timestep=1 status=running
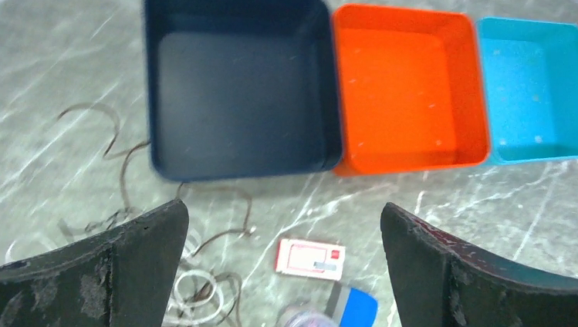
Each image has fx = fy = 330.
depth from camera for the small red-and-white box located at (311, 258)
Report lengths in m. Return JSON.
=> {"value_m": 0.359}
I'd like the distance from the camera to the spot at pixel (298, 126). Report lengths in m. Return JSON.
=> {"value_m": 0.384}
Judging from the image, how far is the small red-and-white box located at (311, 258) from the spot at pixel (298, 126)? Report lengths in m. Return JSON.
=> {"value_m": 0.148}
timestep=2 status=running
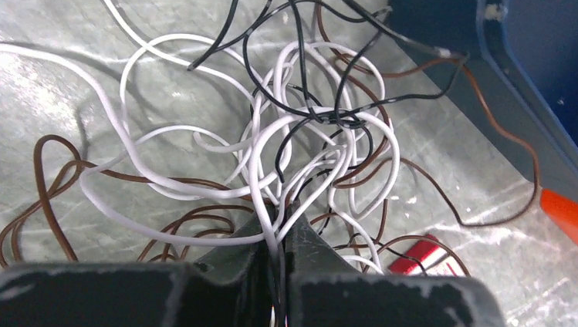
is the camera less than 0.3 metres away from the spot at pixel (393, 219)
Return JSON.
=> {"value": true}
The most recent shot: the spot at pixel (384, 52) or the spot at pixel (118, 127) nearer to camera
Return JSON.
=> {"value": "spot at pixel (118, 127)"}
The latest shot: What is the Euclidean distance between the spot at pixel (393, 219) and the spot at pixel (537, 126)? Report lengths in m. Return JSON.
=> {"value_m": 0.092}
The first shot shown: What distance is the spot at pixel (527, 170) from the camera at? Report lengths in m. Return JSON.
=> {"value_m": 0.468}
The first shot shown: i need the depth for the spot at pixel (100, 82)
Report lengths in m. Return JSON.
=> {"value_m": 0.337}
